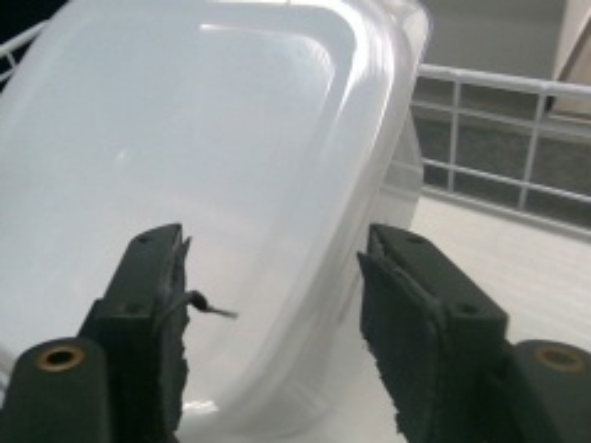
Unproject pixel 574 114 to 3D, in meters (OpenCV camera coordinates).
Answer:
(0.772, -0.297, 1.603)

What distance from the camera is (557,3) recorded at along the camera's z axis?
149.6 centimetres

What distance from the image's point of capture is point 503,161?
60.19 inches

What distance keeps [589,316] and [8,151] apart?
0.630ft

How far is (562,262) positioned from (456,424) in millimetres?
135

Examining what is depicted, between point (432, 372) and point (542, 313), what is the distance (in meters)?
0.120

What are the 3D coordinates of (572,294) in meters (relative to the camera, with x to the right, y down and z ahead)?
(0.085, 0.023, 0.176)

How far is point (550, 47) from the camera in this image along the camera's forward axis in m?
1.575

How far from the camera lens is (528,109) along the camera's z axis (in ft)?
5.439

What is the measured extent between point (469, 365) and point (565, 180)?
1526 mm

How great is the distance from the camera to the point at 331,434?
5.92 inches

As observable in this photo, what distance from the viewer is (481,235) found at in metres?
0.198

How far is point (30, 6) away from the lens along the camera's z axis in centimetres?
106.3

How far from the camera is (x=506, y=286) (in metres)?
0.181

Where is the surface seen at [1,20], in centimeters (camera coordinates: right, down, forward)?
(-59.0, -40.5, 102.0)

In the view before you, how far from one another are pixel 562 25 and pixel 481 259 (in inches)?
61.85

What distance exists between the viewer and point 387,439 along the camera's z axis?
0.487 feet

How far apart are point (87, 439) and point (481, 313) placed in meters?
0.047
